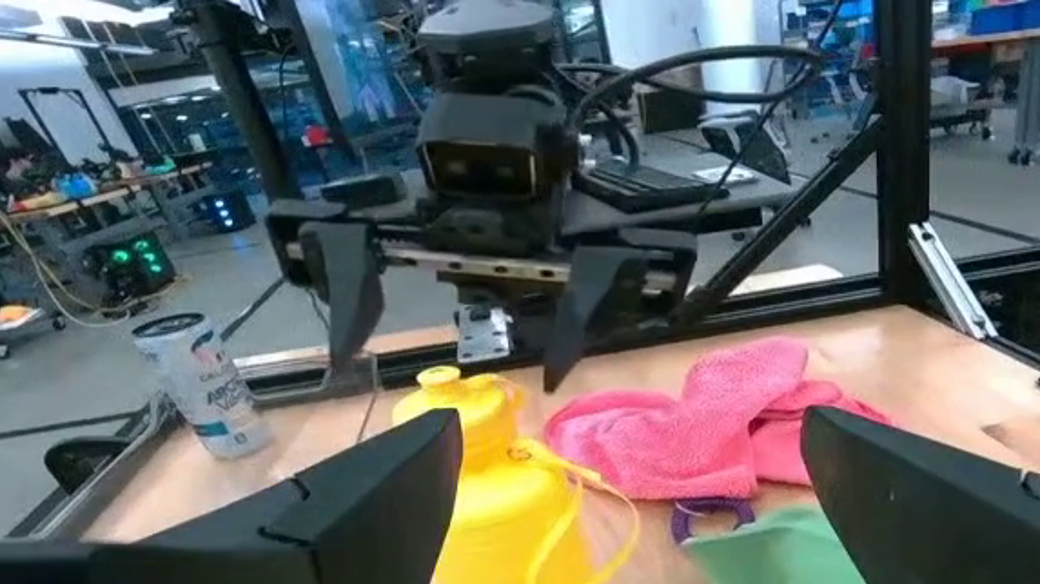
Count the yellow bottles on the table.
one
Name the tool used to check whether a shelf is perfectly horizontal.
a spirit level
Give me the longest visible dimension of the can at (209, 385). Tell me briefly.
I'd guess 13.7 centimetres.
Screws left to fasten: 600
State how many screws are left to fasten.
600 screws
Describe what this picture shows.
A robot gripper's view of a wooden work table with a yellow bottle, a pink cloth, something green and a can, with another black robot arm facing it in a workshop.
